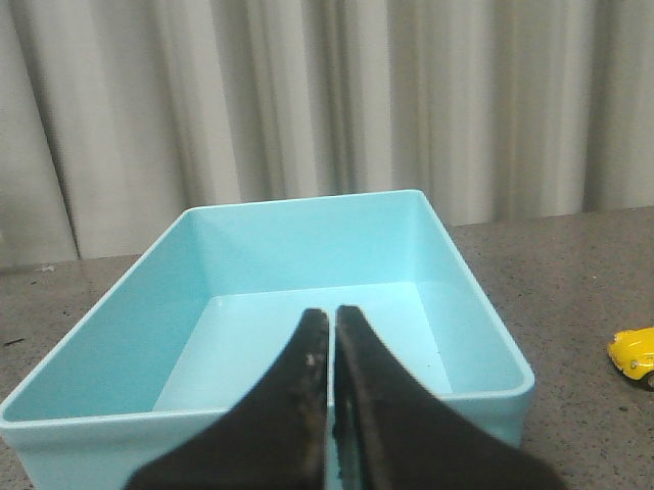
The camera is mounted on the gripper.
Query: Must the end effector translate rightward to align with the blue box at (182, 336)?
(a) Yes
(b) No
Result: b
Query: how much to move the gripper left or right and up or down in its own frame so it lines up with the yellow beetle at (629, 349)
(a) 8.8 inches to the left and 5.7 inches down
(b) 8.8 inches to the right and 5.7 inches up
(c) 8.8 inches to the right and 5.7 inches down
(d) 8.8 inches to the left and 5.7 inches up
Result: c
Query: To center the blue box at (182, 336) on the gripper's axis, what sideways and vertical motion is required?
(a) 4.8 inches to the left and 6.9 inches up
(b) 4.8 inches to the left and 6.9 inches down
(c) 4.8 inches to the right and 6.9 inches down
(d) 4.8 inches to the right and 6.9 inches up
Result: b
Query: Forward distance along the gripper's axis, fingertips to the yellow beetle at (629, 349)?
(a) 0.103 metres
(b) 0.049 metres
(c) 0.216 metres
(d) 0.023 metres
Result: c
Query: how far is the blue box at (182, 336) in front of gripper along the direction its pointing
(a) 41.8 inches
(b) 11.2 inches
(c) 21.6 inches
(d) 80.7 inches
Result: b
